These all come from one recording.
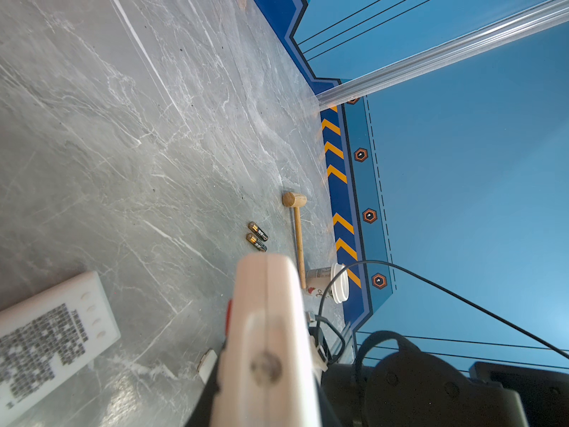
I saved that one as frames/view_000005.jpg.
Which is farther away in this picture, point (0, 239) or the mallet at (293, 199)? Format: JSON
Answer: {"answer": "mallet at (293, 199)"}
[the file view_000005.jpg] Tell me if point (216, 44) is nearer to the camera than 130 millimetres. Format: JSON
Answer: {"answer": false}
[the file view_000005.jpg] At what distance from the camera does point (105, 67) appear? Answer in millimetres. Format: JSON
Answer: {"answer_mm": 183}
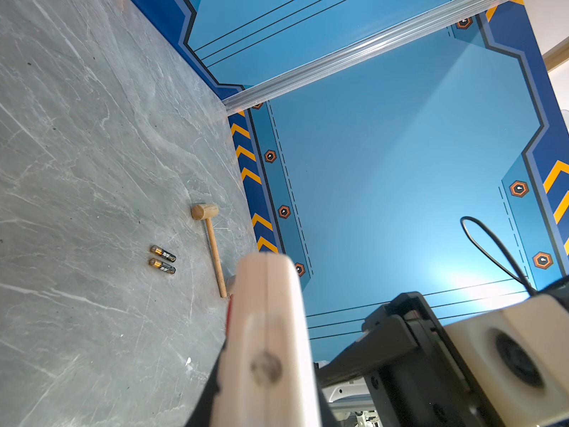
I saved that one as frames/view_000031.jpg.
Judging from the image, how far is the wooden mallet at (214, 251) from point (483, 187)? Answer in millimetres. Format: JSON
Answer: {"answer_mm": 804}
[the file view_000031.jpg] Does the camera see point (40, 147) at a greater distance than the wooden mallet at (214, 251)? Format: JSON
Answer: {"answer": false}
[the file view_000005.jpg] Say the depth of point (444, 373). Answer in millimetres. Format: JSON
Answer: {"answer_mm": 140}
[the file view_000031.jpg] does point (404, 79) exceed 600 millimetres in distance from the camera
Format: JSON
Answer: {"answer": true}
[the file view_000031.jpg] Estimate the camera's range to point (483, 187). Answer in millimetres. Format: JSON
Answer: {"answer_mm": 775}
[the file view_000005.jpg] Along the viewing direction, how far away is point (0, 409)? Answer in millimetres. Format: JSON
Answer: {"answer_mm": 101}
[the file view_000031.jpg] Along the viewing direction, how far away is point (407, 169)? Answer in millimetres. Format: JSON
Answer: {"answer_mm": 806}
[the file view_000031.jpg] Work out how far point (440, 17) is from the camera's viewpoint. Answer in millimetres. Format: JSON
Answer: {"answer_mm": 751}
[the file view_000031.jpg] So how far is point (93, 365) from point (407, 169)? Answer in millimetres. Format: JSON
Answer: {"answer_mm": 863}
